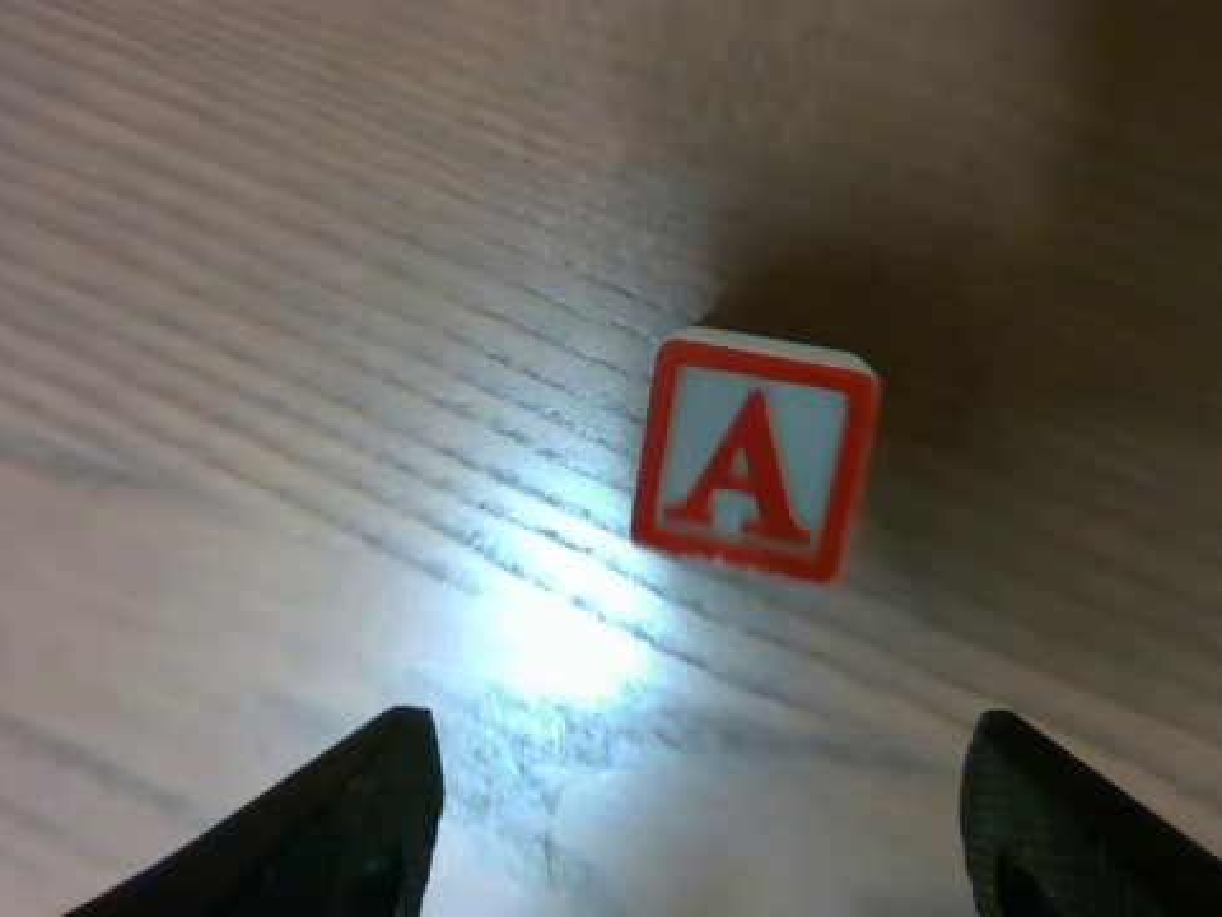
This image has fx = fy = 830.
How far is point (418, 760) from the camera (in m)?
0.091
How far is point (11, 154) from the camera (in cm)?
14.4
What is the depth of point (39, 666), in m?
0.166
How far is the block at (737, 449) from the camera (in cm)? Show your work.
Physical span ≈ 2.9 cm
Edge pixels: (644, 433), (865, 473)
Apparent span = √((865 − 644)² + (473 − 433)²) = 225 px
Depth = focal length × physical span ÷ apparent span = 830 × 2.9 ÷ 225 = 10.7 cm
